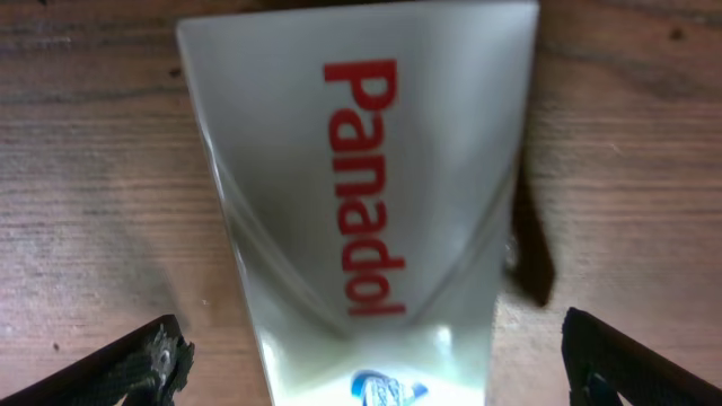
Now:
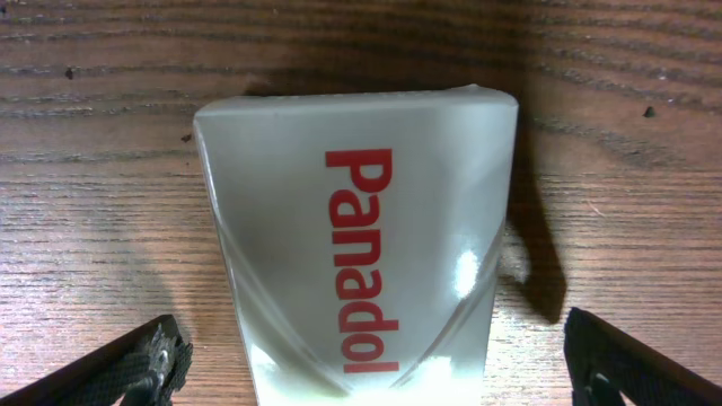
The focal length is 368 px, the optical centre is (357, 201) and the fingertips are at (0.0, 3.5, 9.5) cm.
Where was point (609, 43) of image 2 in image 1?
out of view
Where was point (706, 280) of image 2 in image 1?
out of view
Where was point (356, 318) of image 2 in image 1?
[360, 255]
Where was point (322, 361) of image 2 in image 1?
[325, 305]
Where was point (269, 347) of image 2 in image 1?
[269, 293]
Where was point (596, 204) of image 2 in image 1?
[612, 141]
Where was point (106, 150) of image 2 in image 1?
[89, 88]
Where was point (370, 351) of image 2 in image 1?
[375, 292]
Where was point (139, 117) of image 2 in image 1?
[122, 50]
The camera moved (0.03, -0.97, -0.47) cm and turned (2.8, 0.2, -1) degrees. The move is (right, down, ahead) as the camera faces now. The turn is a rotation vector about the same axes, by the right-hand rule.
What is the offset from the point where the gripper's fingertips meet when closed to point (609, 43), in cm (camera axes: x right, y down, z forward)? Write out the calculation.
Match in image 1: out of view, so can't triangulate
Depth: about 7.7 cm
Right of the camera = (x - centre x) * depth / focal length = (609 - 357) * 7.7 / 368 = 5.3 cm
Down from the camera = (y - centre y) * depth / focal length = (43 - 201) * 7.7 / 368 = -3.3 cm
From the fingertips = (right, down, depth) - fingertips = (5.3, -3.3, 7.7) - (0.0, 3.5, 9.5) = (5.3, -6.8, -1.8) cm
If I closed now, would that point be between the fingertips? no
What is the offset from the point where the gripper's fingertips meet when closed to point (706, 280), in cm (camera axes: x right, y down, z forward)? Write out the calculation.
Match in image 1: out of view, so can't triangulate
Depth: about 9.9 cm
Right of the camera = (x - centre x) * depth / focal length = (706 - 357) * 9.9 / 368 = 9.4 cm
Down from the camera = (y - centre y) * depth / focal length = (280 - 201) * 9.9 / 368 = 2.1 cm
From the fingertips = (right, down, depth) - fingertips = (9.4, 2.1, 9.9) - (0.0, 3.5, 9.5) = (9.4, -1.4, 0.4) cm
If I closed now, would that point be between the fingertips? no
